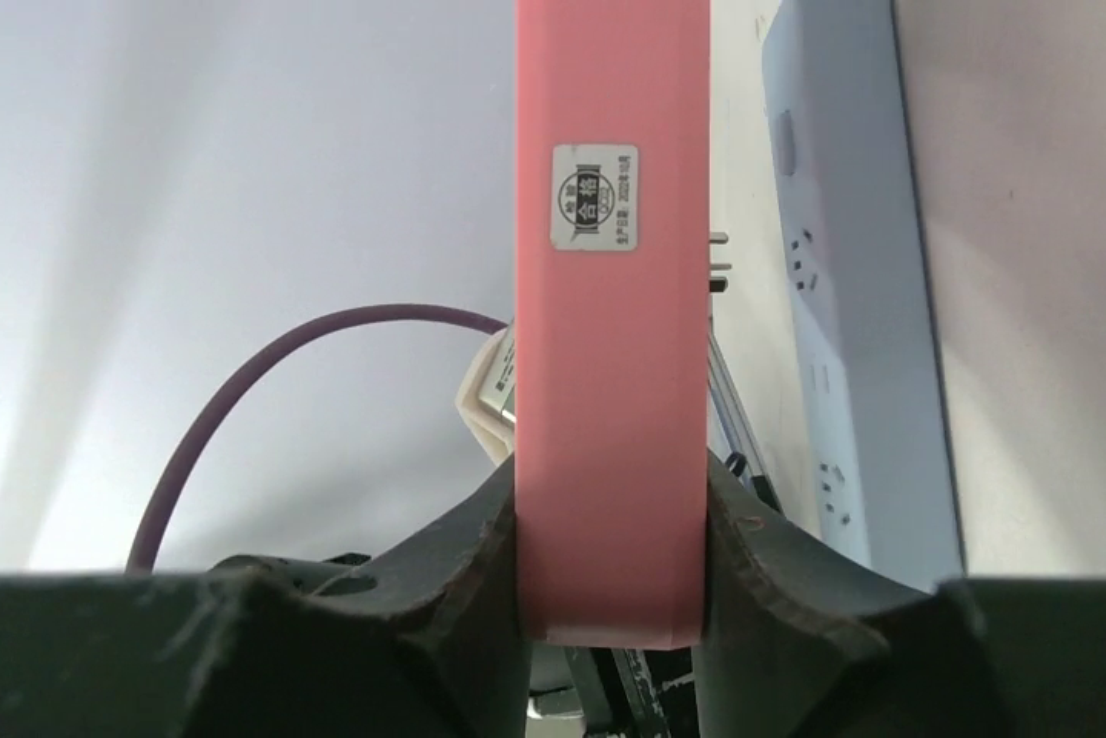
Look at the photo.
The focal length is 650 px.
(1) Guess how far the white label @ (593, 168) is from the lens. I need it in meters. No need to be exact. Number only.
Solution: 0.10
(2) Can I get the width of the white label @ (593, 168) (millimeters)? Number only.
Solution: 13
